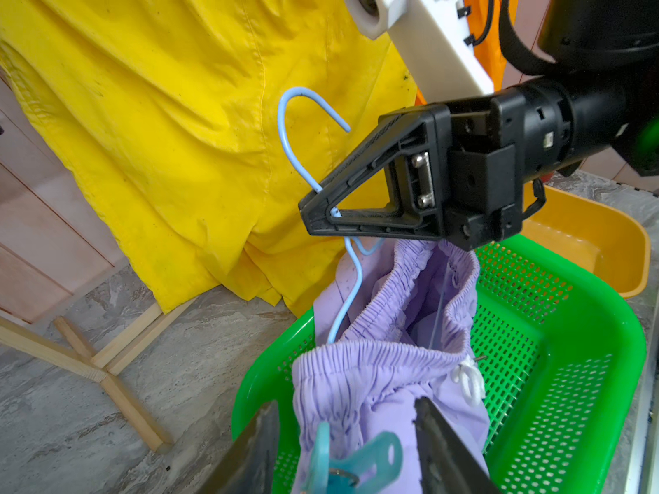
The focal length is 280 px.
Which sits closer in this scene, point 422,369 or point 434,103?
point 434,103

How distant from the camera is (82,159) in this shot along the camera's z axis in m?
0.336

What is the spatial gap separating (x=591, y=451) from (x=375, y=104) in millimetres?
345

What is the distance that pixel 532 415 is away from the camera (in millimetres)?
282

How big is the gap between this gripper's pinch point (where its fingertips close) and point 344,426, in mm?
57

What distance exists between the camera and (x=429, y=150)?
12.7 centimetres

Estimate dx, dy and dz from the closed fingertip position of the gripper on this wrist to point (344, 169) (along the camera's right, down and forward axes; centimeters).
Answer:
(0.2, -8.9, 4.6)

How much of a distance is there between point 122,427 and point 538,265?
53.5cm

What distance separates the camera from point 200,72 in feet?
1.037

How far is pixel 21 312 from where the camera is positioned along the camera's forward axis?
1.462ft

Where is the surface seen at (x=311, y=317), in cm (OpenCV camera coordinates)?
(-1.8, 7.1, 29.8)

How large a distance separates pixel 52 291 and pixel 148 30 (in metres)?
0.423

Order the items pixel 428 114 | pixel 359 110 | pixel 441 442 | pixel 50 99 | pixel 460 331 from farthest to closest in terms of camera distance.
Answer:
1. pixel 50 99
2. pixel 359 110
3. pixel 460 331
4. pixel 428 114
5. pixel 441 442

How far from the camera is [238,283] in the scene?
386mm

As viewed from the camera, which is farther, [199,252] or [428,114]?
[199,252]

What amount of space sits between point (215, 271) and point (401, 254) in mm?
277

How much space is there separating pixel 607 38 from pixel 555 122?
3.6cm

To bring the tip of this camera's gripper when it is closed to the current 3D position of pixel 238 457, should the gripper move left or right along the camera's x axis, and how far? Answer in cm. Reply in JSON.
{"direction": "left", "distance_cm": 2.8}

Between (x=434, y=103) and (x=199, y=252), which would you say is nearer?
(x=434, y=103)

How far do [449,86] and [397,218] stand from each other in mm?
63

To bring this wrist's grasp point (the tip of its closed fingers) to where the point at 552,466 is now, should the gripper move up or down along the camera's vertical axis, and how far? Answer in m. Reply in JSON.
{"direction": "down", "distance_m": 0.120}

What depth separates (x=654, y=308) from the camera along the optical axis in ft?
1.164

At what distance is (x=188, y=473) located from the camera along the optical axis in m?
0.309

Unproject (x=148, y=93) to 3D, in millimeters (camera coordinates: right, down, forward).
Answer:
(-197, -157, 318)

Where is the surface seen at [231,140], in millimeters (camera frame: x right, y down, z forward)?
(-114, -116, 335)

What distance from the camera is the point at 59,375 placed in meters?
0.398

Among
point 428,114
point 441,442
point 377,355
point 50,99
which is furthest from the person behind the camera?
point 50,99
